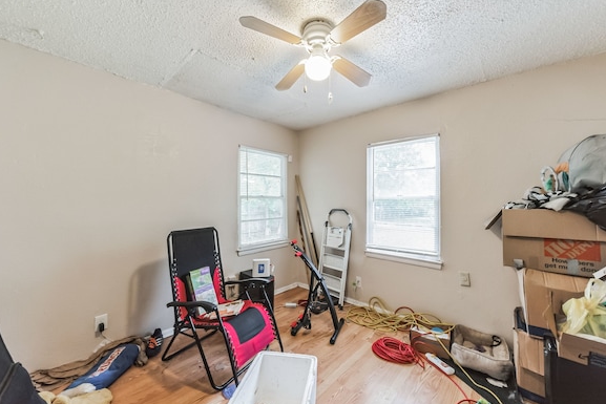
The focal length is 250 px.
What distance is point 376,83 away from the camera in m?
2.23

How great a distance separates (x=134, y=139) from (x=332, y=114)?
2.09 meters

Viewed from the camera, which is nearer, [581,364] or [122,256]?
[581,364]

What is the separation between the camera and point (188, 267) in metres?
2.23

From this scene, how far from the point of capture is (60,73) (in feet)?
6.27

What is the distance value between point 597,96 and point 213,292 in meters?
3.36

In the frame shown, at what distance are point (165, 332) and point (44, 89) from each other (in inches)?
86.4

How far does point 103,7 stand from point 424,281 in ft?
10.5

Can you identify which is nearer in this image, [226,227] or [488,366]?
[488,366]

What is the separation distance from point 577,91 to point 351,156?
198cm

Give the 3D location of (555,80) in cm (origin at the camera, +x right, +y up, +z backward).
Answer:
(195, 94, -182)

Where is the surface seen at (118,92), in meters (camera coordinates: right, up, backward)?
(-1.56, 0.93, -2.16)

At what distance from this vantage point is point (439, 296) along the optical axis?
2406 millimetres

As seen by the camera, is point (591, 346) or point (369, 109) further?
point (369, 109)

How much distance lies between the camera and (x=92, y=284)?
2059 millimetres

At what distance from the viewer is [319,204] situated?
3.46 meters

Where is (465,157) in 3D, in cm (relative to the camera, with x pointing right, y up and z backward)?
(152, 41, -224)

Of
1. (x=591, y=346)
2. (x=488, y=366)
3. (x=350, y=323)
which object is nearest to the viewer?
(x=591, y=346)

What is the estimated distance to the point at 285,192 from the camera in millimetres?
3574

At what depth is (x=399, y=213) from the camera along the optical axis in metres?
2.74

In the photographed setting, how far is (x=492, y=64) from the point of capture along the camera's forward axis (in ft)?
6.09

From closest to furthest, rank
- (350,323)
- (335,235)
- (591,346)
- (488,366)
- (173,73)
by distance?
(591,346), (488,366), (173,73), (350,323), (335,235)

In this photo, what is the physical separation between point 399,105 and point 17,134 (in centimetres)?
319
